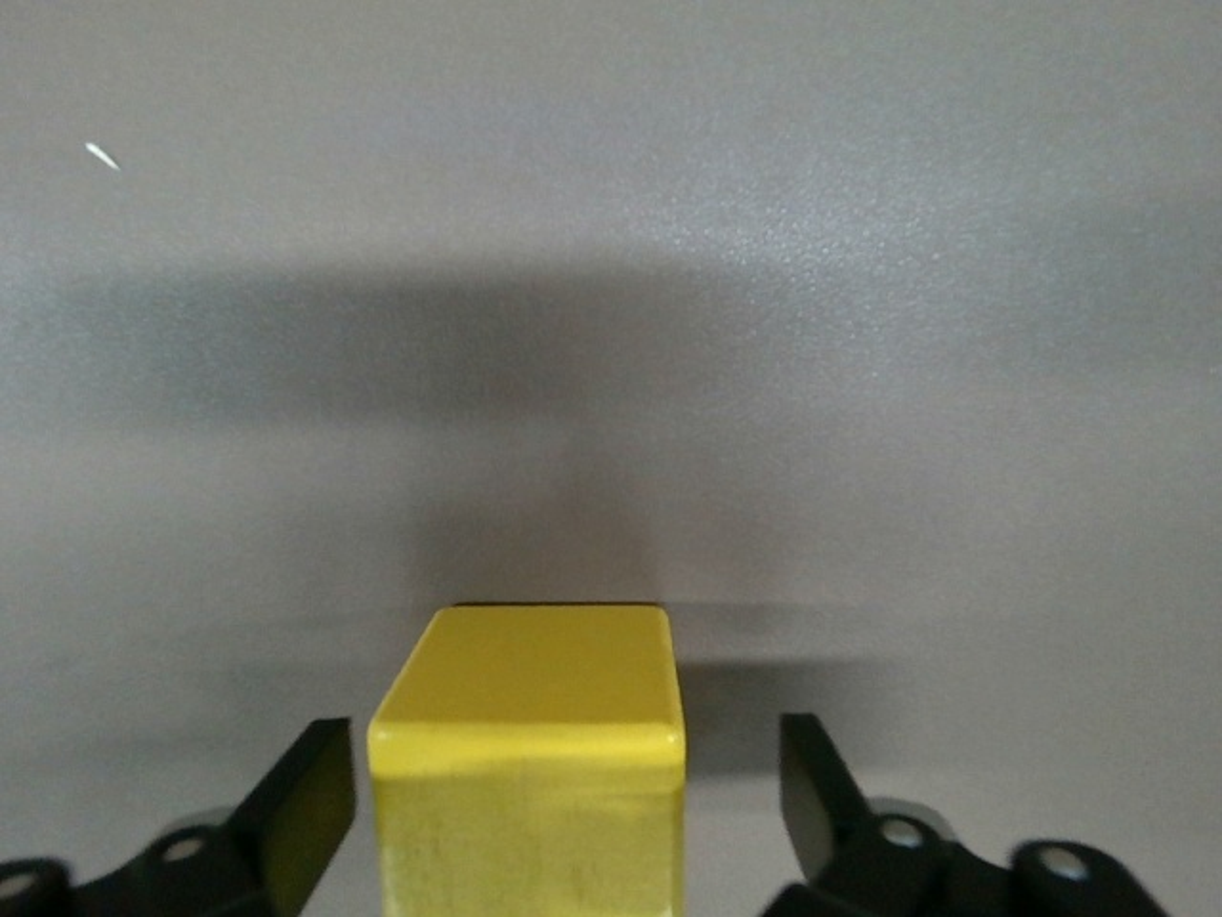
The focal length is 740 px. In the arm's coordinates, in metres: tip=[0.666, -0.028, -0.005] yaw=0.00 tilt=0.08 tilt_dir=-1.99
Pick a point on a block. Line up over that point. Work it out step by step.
Block: at (535, 709)
Where the gripper would land: (566, 730)
Error right in the picture ≈ -0.001 m
Error up in the picture ≈ 0.028 m
Picture right, in the arm's axes = (cos(yaw), sin(yaw)) = (cos(0.00), sin(0.00)) = (1.000, 0.000)
Picture up, in the arm's axes = (-sin(yaw), cos(yaw)) = (0.000, 1.000)
Move = error right · picture right + error up · picture up = -0.001 · (1.000, 0.000) + 0.028 · (0.000, 1.000) = (-0.001, 0.028) m
Goal = tip + move = (0.666, -0.028) + (-0.001, 0.028) = (0.665, 0.000) m
Length of the move = √((-0.001)² + 0.028²) = 0.028 m
Lined up before moving (within 0.02 m)? 0.028 ≥ 0.02, so no
